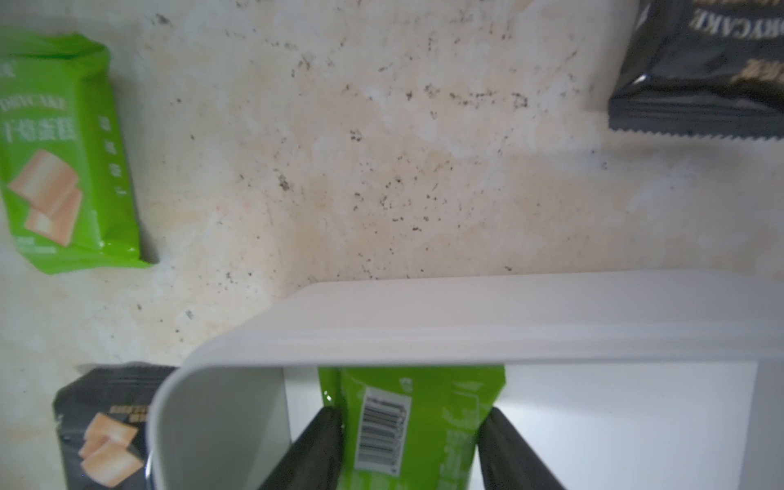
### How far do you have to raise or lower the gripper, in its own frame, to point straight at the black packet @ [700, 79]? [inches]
up by 3.7

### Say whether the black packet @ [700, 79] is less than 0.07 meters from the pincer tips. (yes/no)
no

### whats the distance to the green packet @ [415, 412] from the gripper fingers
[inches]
0.8

